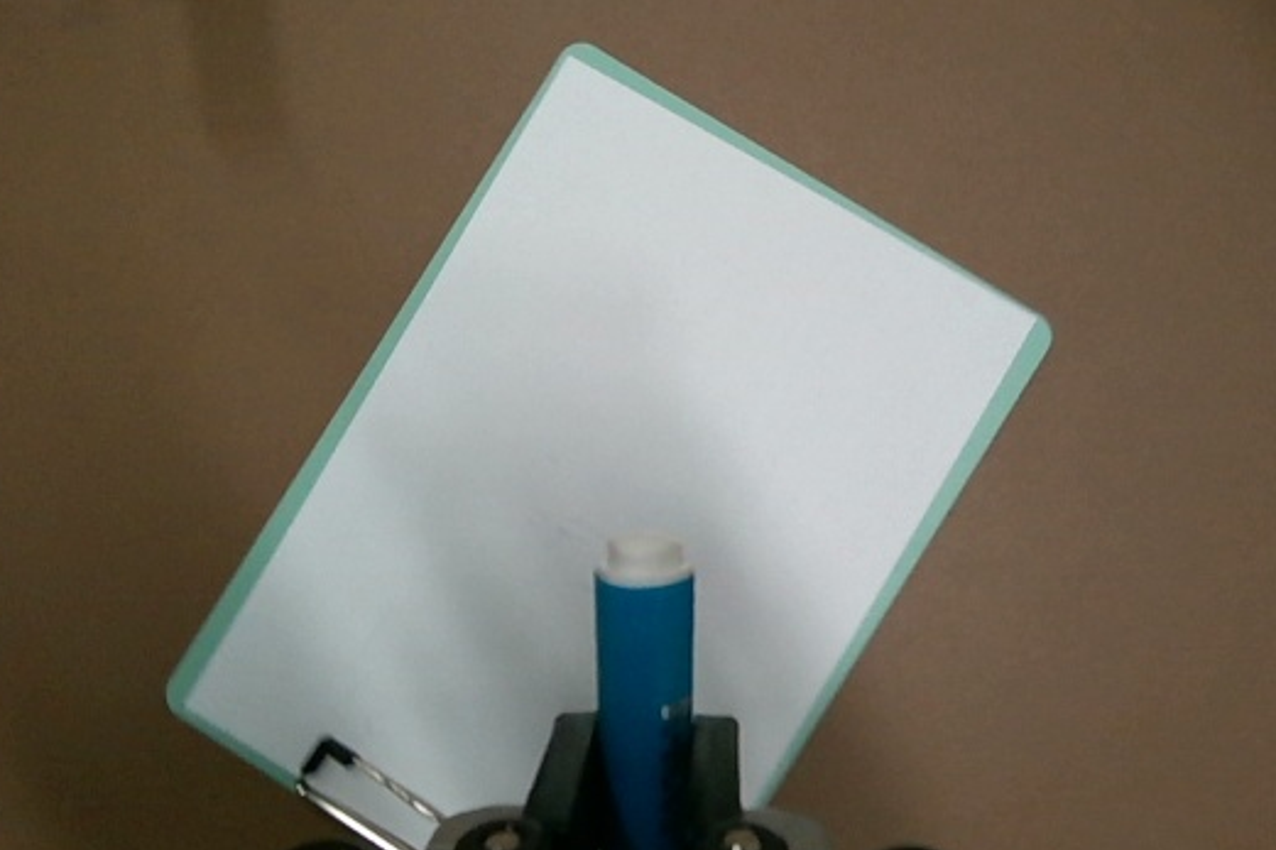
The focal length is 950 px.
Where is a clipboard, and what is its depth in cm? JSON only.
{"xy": [657, 402], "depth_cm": 36.7}
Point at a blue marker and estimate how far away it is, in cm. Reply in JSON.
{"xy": [652, 699], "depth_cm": 14.4}
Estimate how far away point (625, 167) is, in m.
0.372
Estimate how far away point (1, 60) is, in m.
0.384
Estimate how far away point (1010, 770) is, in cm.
35.9
